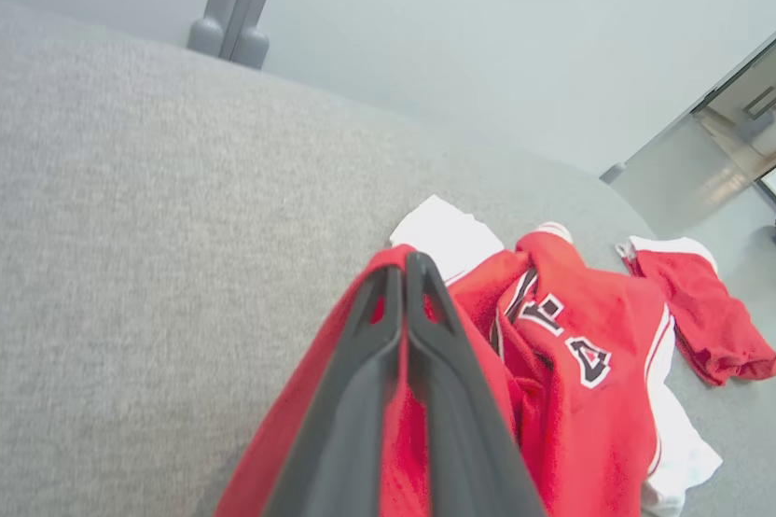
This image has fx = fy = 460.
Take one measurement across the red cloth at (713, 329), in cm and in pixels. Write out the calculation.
Actual size ≈ 16.2 cm
Edge pixels: (654, 240), (747, 379)
Size in pixels = √((747 − 654)² + (379 − 240)²) = 167 px
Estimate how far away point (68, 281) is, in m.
0.178
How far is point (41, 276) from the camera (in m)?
0.174
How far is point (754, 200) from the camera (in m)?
3.272
